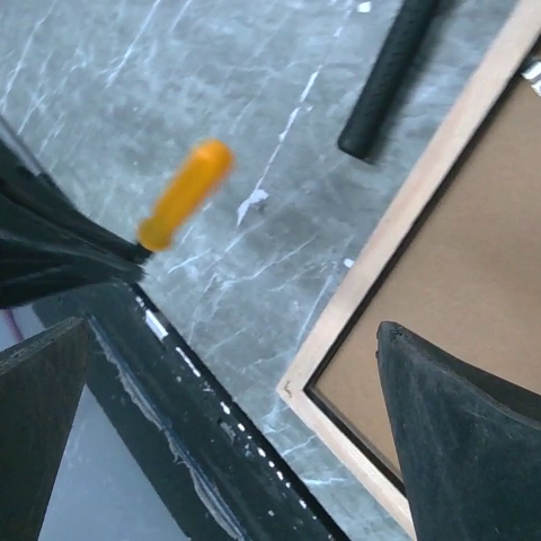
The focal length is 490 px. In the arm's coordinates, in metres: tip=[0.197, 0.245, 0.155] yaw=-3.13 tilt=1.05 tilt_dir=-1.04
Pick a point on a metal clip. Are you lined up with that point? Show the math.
Metal clip: at (538, 73)
Going straight down, the gripper lands at: (412, 301)
Gap right in the image ≈ 0.056 m
Gap up in the image ≈ 0.100 m
Image right, in the arm's axes = (cos(yaw), sin(yaw)) = (cos(-3.13), sin(-3.13)) = (-1.000, -0.012)
Image up, in the arm's axes = (-sin(yaw), cos(yaw)) = (0.012, -1.000)
Move = gap right · image right + gap up · image up = 0.056 · (-1.000, -0.012) + 0.100 · (0.012, -1.000) = (-0.055, -0.101) m
New position = tip + move = (0.197, 0.245) + (-0.055, -0.101) = (0.142, 0.144) m
Length of the move = √((-0.055)² + (-0.101)²) = 0.115 m
Lined up (within 0.02 m)? 0.115 ≥ 0.02, so no
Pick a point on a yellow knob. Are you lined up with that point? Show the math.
Yellow knob: at (206, 168)
Going straight down, the gripper lands at: (412, 301)
Gap right in the image ≈ -0.038 m
Gap up in the image ≈ 0.056 m
Image right, in the arm's axes = (cos(yaw), sin(yaw)) = (cos(-3.13), sin(-3.13)) = (-1.000, -0.012)
Image up, in the arm's axes = (-sin(yaw), cos(yaw)) = (0.012, -1.000)
Move = gap right · image right + gap up · image up = -0.038 · (-1.000, -0.012) + 0.056 · (0.012, -1.000) = (0.039, -0.056) m
New position = tip + move = (0.197, 0.245) + (0.039, -0.056) = (0.236, 0.189) m
Length of the move = √(0.039² + (-0.056)²) = 0.068 m
Lined up (within 0.02 m)? 0.068 ≥ 0.02, so no
